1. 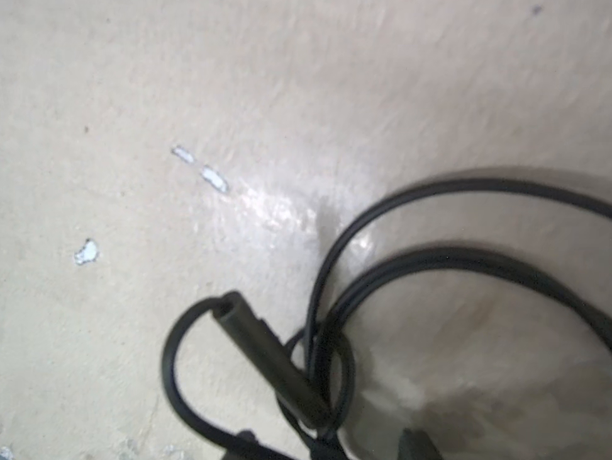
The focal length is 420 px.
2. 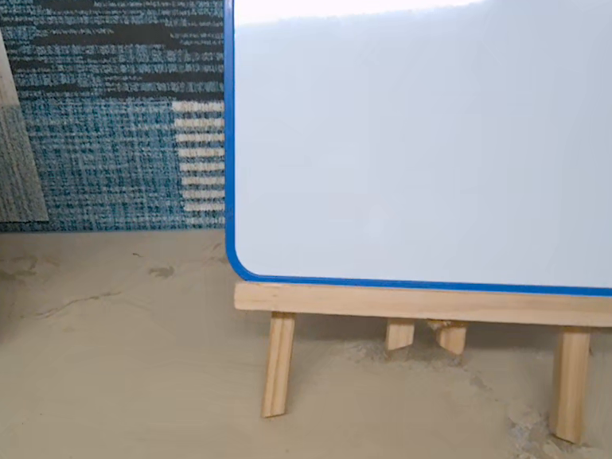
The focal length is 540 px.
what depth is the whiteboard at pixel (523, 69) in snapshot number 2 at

0.292 m.

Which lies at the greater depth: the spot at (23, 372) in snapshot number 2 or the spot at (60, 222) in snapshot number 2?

The spot at (60, 222) in snapshot number 2.

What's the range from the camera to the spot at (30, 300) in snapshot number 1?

0.147 m.

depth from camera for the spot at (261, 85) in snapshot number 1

0.090 m.

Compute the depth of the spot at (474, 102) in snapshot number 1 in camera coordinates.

0.075 m.

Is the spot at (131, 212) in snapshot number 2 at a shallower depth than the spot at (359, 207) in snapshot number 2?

No.

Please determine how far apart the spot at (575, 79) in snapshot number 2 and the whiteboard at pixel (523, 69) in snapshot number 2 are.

0.026 m.

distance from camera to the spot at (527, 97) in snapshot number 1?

0.071 m.

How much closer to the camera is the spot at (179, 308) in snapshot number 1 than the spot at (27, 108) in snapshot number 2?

0.402 m.

